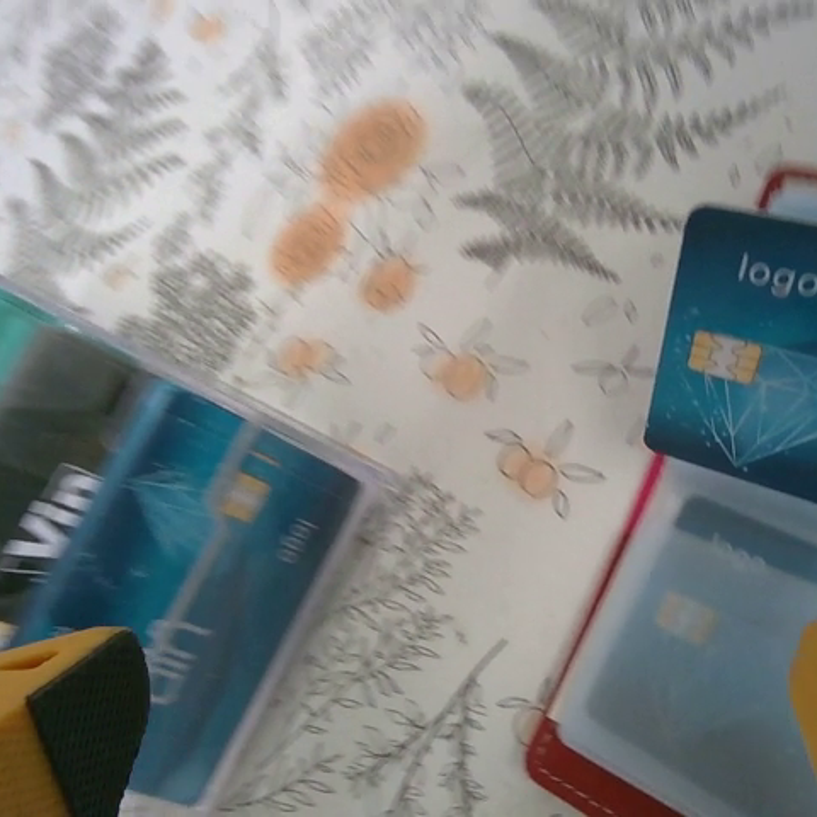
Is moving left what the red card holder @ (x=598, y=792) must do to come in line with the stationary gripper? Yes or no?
Yes.
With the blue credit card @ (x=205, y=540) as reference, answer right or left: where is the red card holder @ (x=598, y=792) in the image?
Right.
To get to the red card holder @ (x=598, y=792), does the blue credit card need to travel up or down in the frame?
Down.
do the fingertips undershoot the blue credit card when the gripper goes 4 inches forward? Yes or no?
No.
